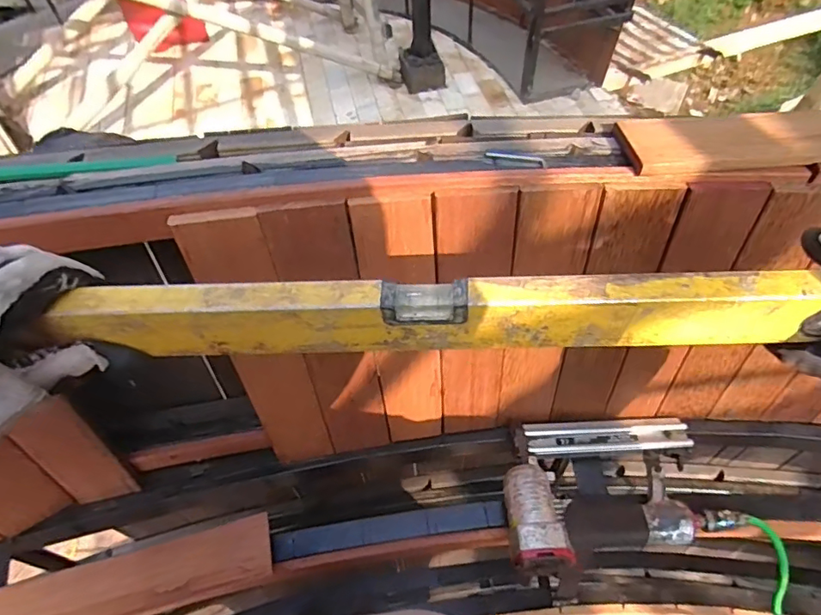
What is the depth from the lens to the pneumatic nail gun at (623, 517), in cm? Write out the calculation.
Opposite edges: (506, 515), (744, 515)
Real size across the line of sight ≈ 26.5 cm
Apparent size = 744 − 506 = 238 px
Focal length ≈ 520 px
Depth = focal length × real size / apparent size = 520 × 26.5 / 238 = 57.9 cm
